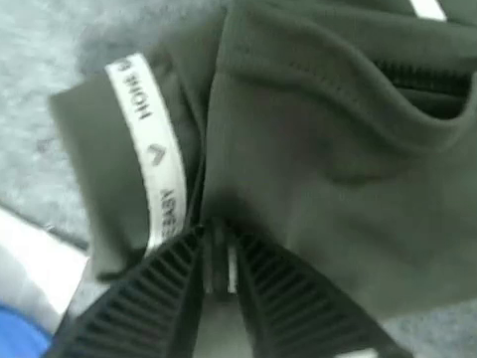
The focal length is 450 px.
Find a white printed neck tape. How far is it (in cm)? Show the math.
Position in the image: (149, 143)
Endpoints: (131, 55), (170, 238)
Size in the image = √((170 - 131)² + (238 - 55)²) = 187 px
True size ≈ 5.0 cm
Distance = focal length × true size / size in the image = 450 × 5.0 / 187 = 12.0 cm
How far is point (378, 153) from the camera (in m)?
0.125
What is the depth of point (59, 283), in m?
0.157
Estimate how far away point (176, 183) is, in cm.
11.8
